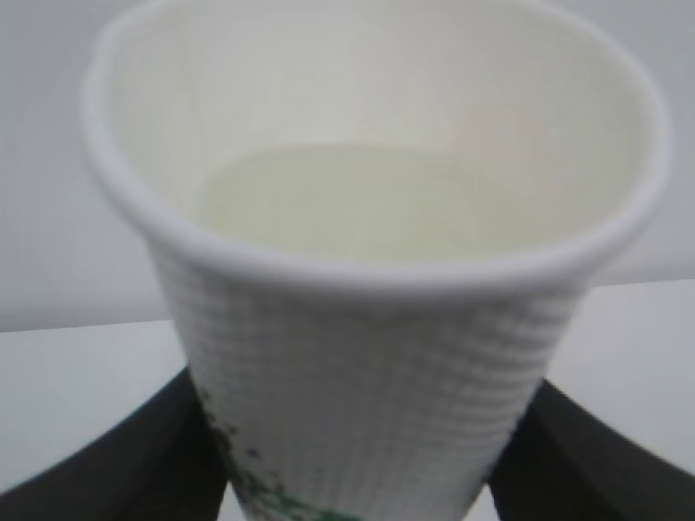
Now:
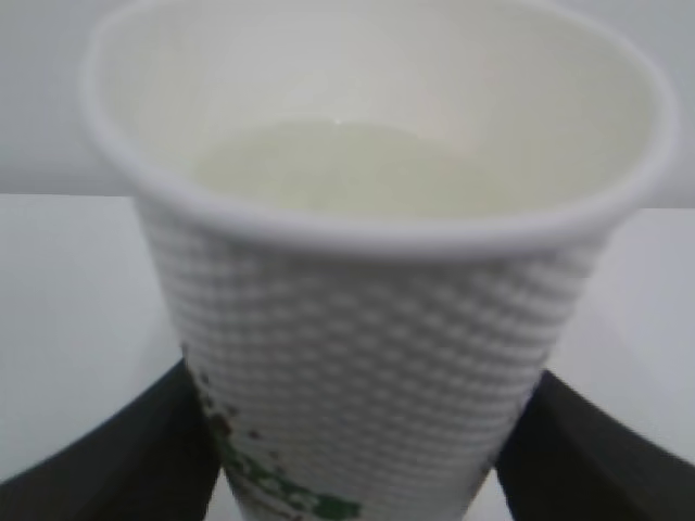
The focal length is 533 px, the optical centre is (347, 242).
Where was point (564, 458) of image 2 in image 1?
on the gripper
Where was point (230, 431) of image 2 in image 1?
on the gripper
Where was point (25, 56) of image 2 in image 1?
[30, 245]
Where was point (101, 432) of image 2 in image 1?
on the gripper
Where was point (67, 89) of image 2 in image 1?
[60, 261]
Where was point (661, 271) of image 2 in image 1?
hidden
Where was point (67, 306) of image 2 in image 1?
[78, 424]
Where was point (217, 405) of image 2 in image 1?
on the gripper
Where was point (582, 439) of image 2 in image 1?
on the gripper
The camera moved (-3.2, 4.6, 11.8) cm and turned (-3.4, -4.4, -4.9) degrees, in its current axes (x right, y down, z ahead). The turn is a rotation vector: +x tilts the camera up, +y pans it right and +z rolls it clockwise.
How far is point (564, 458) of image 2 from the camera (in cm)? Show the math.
In image 1: it moves with the camera, so can't triangulate
Estimated depth: about 8.2 cm
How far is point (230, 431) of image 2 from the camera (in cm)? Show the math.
In image 1: it moves with the camera, so can't triangulate
Estimated depth: about 8.0 cm
